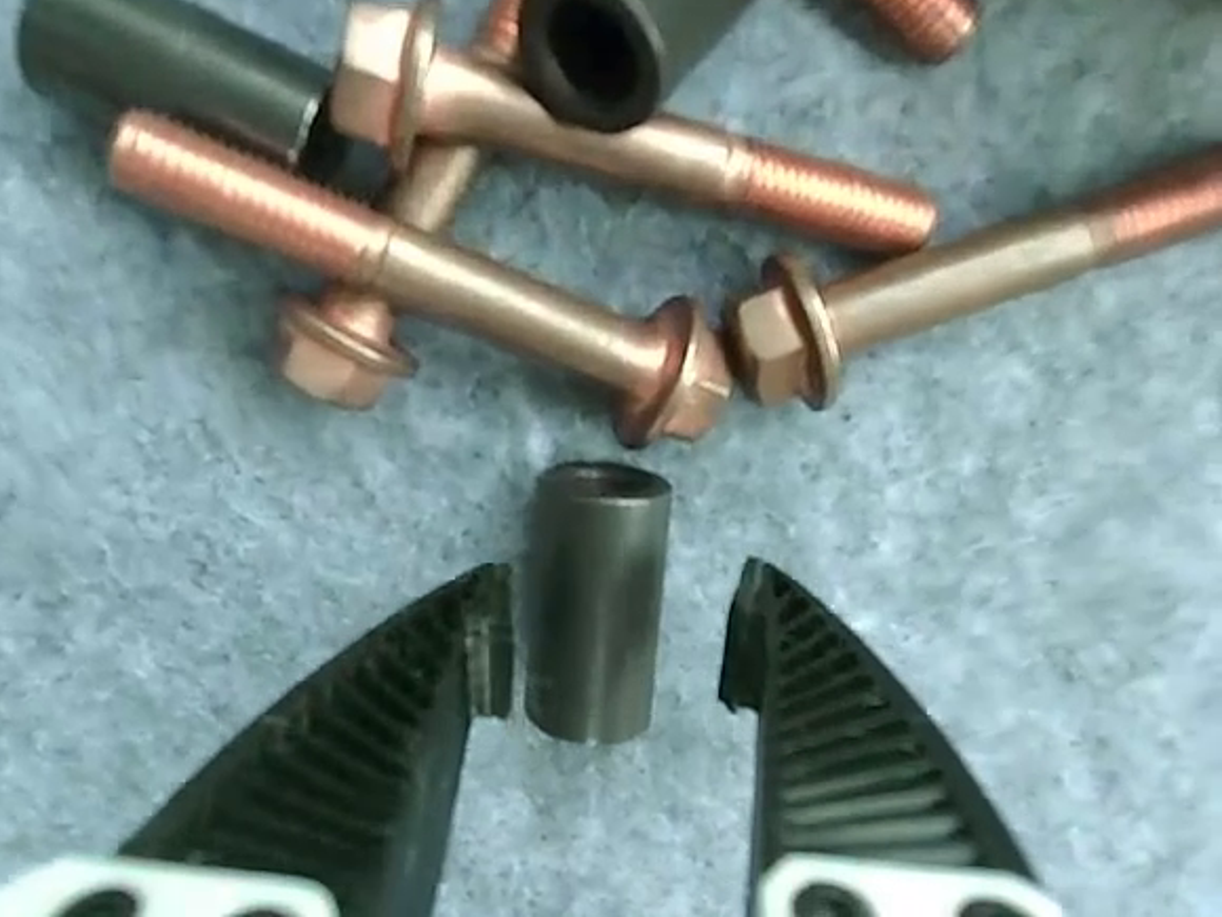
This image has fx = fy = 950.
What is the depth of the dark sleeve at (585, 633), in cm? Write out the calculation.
Physical size ≈ 3.7 cm
Opposite edges: (575, 740), (603, 463)
Size in pixels = √((603 − 575)² + (740 − 463)²) = 278 px
Distance = focal length × physical size ÷ size in pixels = 950 × 3.7 ÷ 278 = 12.6 cm
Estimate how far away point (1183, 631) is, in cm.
13.7
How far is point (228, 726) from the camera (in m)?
0.141
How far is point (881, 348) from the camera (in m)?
0.129
